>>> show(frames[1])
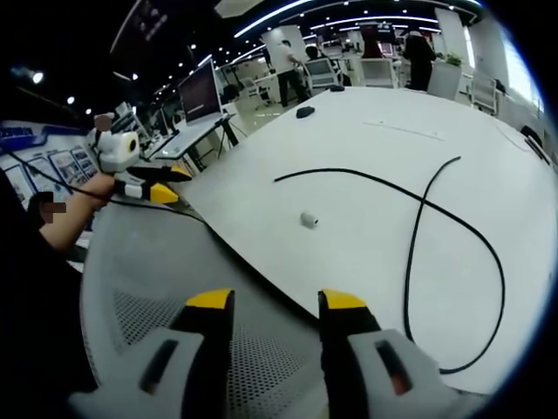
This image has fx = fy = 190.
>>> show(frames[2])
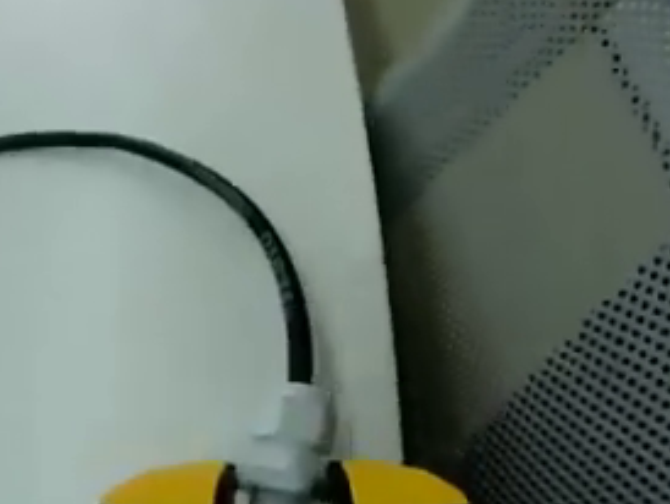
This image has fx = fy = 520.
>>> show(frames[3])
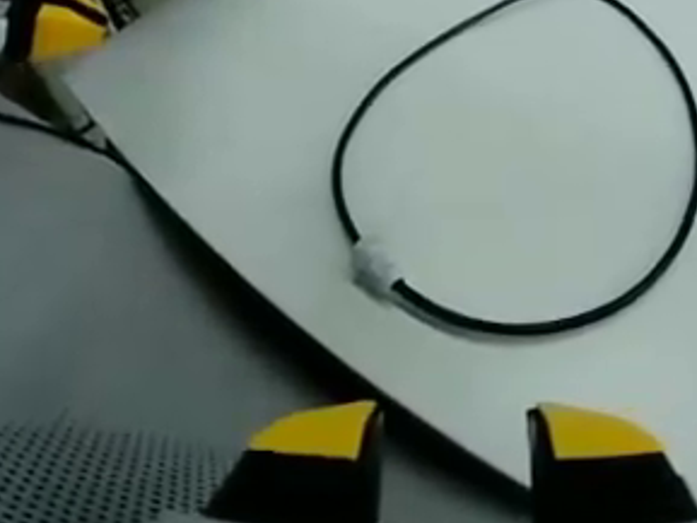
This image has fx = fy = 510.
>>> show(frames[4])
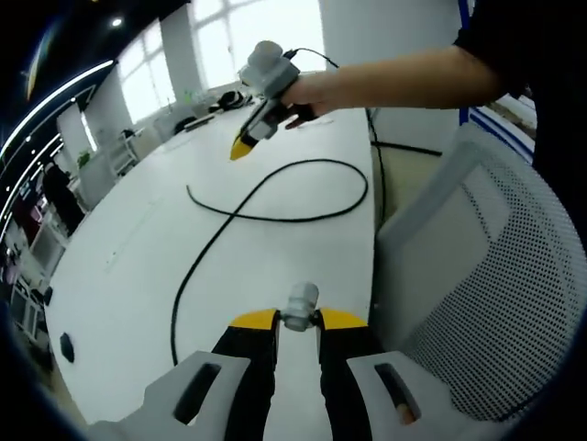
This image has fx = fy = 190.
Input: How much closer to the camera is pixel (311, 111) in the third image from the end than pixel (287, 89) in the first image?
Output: 311.1 centimeters
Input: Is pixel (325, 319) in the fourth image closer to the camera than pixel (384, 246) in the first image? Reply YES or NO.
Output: YES
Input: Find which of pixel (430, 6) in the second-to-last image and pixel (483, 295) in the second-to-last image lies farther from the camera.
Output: pixel (430, 6) in the second-to-last image
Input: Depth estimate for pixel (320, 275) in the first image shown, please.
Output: ~25.8 centimeters
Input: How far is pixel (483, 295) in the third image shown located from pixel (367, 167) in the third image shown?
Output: ~12.0 centimeters
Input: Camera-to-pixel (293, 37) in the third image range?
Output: ~44.6 centimeters
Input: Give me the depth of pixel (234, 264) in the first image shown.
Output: ~33.8 centimeters
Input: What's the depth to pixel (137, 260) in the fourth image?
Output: ~31.9 centimeters
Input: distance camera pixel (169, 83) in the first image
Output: ~371.9 centimeters
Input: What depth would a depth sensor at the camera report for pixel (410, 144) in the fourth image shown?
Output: ~186.4 centimeters
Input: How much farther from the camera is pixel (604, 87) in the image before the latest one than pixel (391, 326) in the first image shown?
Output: 14.2 centimeters
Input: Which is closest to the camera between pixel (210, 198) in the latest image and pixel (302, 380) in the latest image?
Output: pixel (302, 380) in the latest image
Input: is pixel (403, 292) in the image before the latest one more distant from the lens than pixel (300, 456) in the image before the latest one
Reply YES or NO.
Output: YES
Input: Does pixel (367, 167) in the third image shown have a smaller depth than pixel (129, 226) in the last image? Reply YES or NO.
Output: YES
